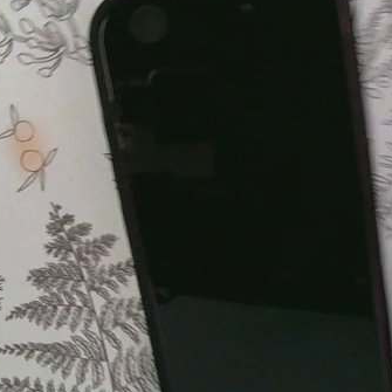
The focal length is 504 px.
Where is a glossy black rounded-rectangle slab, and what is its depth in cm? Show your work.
Position in the image: (248, 203)
Edge pixels: (129, 235), (375, 194)
Size in pixels = √((375 - 129)² + (235 - 194)²) = 249 px
Real size ≈ 8.0 cm
Depth = focal length × real size / size in pixels = 504 × 8.0 / 249 = 16.2 cm
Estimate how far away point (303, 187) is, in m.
0.161
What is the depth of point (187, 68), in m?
0.150
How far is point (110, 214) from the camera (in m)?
0.157
